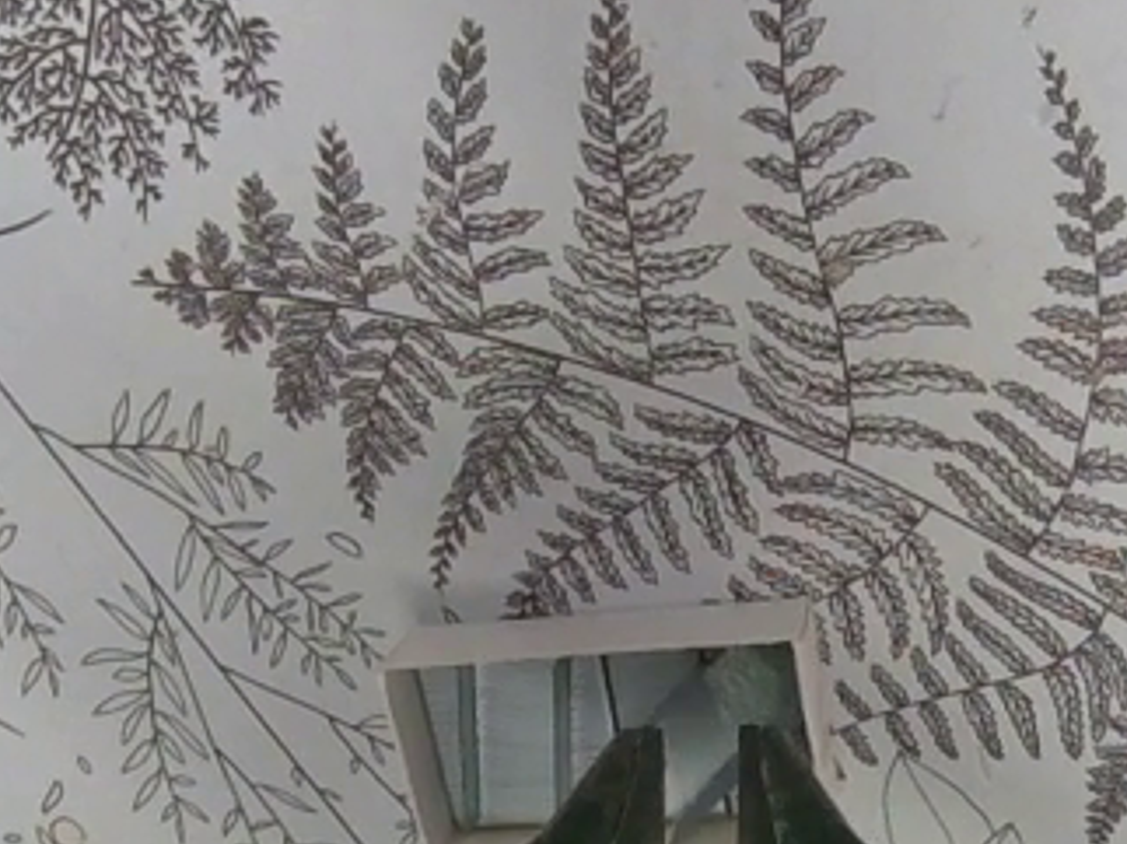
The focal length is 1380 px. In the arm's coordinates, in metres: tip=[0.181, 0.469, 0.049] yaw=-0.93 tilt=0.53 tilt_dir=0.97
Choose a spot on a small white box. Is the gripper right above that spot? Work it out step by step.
Small white box: at (582, 639)
Where the gripper would land: (743, 658)
Offset right in the image ≈ -0.020 m
Offset up in the image ≈ 0.003 m
Image right, in the arm's axes = (cos(yaw), sin(yaw)) = (cos(-0.93), sin(-0.93)) = (0.598, -0.802)
Image up, in the arm's axes = (-sin(yaw), cos(yaw)) = (0.802, 0.598)
Move = offset right × image right + offset up × image up = -0.020 × (0.598, -0.802) + 0.003 × (0.802, 0.598) = (-0.010, 0.018) m
Goal = tip + move = (0.181, 0.469) + (-0.010, 0.018) = (0.171, 0.487) m
Length of the move = √((-0.010)² + 0.018²) = 0.021 m
Lined up (within 0.02 m)? 0.021 ≥ 0.02, so no
